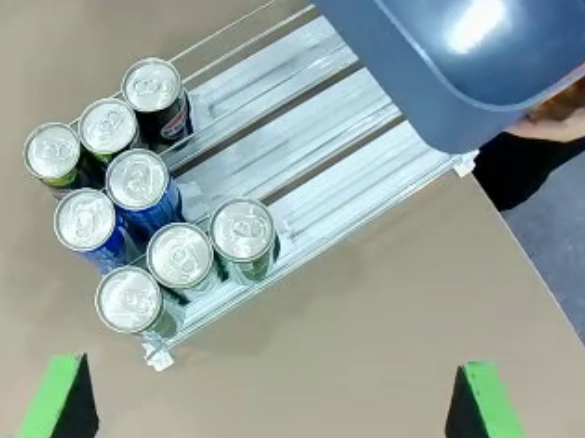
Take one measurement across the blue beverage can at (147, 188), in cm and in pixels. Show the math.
True span ≈ 4.9 cm
Edge pixels: (118, 207), (170, 175)
Span in pixels = sqrt((170 - 118)^2 + (207 - 175)^2) = 61 px
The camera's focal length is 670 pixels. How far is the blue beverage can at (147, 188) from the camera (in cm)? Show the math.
Depth = focal length * true span / span in pixels = 670 * 4.9 / 61 = 53.8 cm
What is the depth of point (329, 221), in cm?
65.9
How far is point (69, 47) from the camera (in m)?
0.727
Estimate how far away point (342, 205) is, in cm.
66.3
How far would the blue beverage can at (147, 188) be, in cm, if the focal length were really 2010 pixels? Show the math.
Depth = focal length * true span / span in pixels = 2010 * 4.9 / 61 = 161.5 cm
